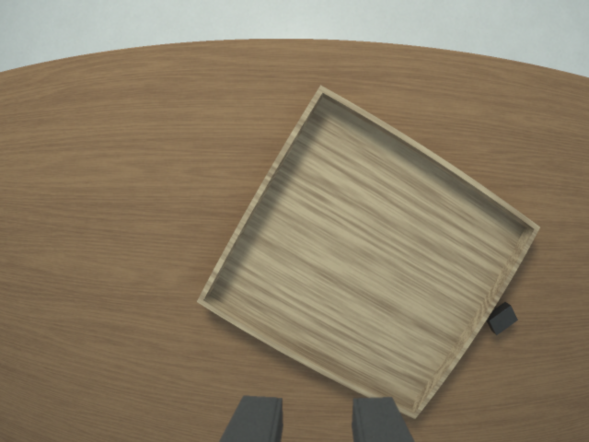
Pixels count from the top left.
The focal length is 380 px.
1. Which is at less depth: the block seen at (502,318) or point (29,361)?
block seen at (502,318)
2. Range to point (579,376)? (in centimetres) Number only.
28.2
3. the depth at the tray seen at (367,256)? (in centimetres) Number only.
28.9
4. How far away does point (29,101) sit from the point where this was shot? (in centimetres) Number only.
31.0
